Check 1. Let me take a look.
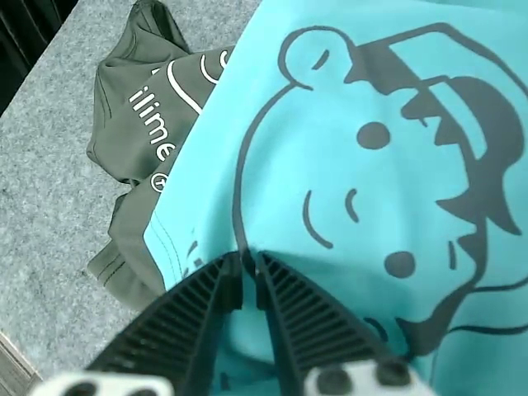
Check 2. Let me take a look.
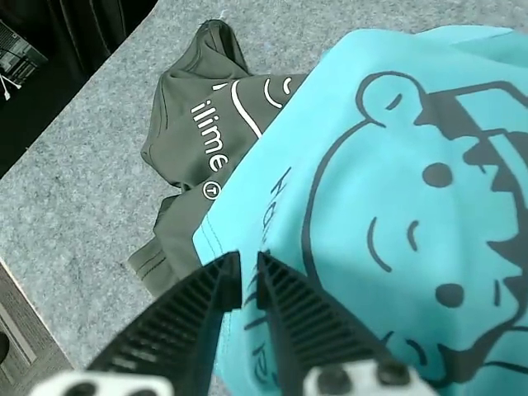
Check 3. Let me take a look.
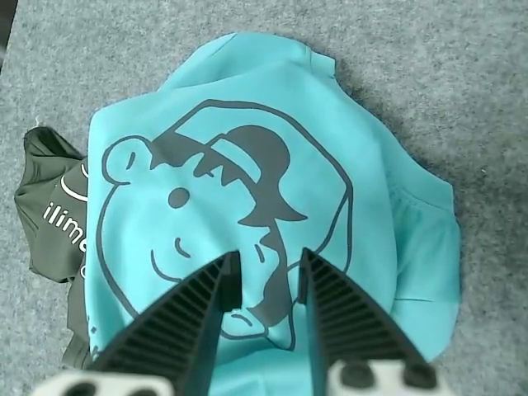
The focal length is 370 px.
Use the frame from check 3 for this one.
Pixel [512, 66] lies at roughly 25 centimeters from the camera.
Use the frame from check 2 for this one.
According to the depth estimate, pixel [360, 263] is 13 centimeters from the camera.
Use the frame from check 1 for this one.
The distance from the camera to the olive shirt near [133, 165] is 25 centimeters.
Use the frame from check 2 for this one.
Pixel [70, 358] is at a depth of 28 centimeters.
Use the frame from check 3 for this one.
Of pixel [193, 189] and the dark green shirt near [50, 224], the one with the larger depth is the dark green shirt near [50, 224].
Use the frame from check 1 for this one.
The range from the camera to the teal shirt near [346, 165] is 12 centimeters.
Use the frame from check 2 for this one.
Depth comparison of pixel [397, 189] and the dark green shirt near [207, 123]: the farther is the dark green shirt near [207, 123].
